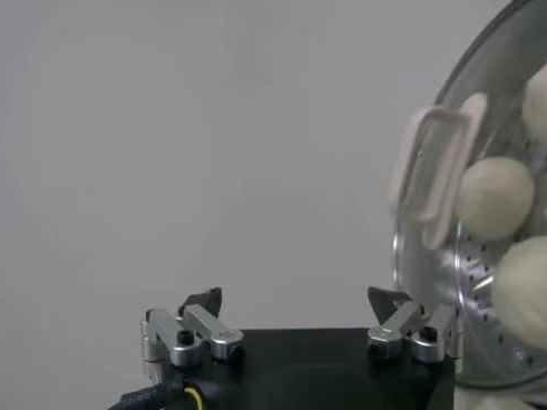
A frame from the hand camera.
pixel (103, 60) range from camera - 55.9cm
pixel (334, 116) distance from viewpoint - 57.1cm
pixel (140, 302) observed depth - 58.0cm
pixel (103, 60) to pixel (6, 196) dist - 25.8cm
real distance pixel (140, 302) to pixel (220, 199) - 20.6cm
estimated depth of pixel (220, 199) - 57.4cm
